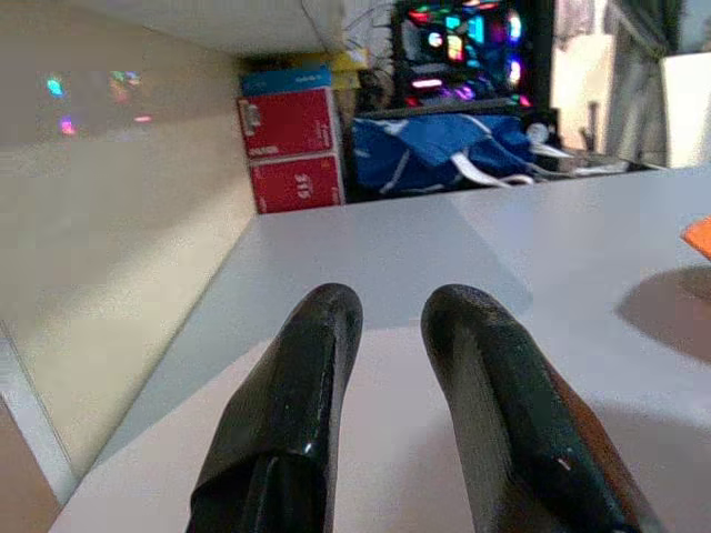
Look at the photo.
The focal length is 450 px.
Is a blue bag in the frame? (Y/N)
Y
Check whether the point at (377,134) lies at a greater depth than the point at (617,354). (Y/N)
Y
